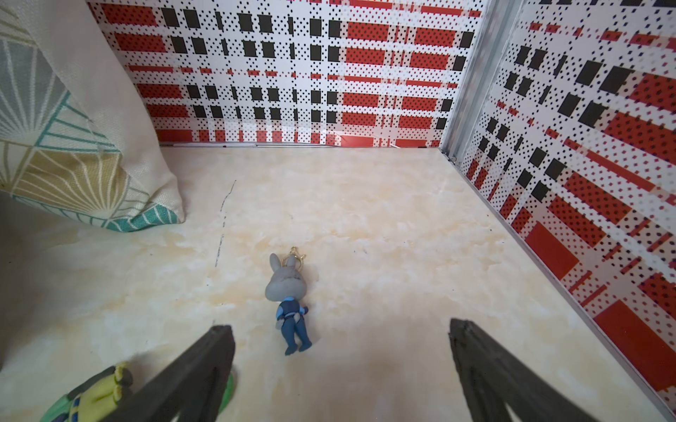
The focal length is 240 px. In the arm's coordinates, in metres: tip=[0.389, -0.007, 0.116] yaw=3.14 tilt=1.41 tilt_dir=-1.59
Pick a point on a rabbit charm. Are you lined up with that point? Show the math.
Rabbit charm: at (288, 303)
Going straight down, the gripper lands: below the image
Gap right in the image ≈ -0.039 m
Gap up in the image ≈ 0.066 m
Image right, in the arm's axes = (cos(yaw), sin(yaw)) = (cos(3.14), sin(3.14)) = (-1.000, 0.002)
Image up, in the arm's axes = (-sin(yaw), cos(yaw)) = (-0.002, -1.000)
Move = gap right × image right + gap up × image up = -0.039 × (-1.000, 0.002) + 0.066 × (-0.002, -1.000) = (0.039, -0.066) m
Goal = tip + move = (0.389, -0.007) + (0.039, -0.066) = (0.428, -0.073) m
Length of the move = √(0.039² + (-0.066)²) = 0.077 m
Lined up (within 0.02 m)? 0.077 ≥ 0.02, so no
